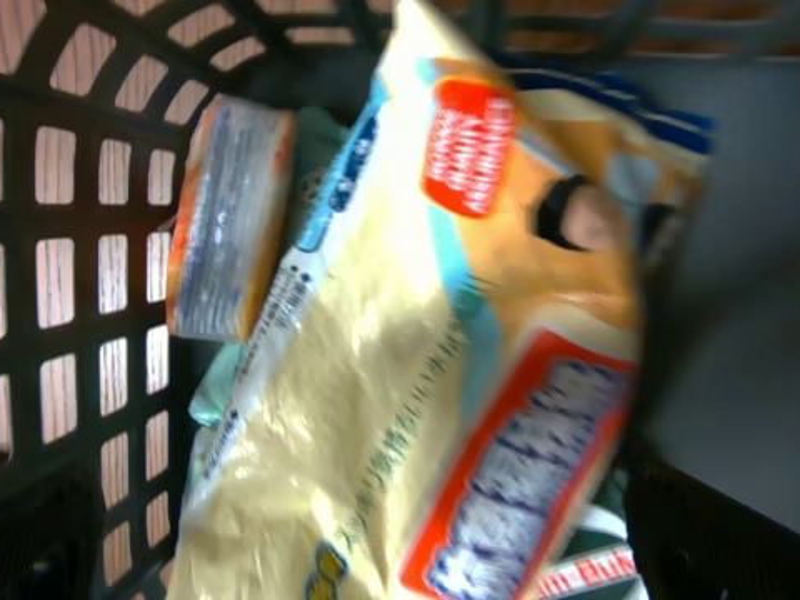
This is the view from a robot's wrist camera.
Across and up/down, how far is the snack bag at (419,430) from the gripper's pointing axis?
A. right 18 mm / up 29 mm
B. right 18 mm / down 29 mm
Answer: B
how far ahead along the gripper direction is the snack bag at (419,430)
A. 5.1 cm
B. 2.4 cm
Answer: A
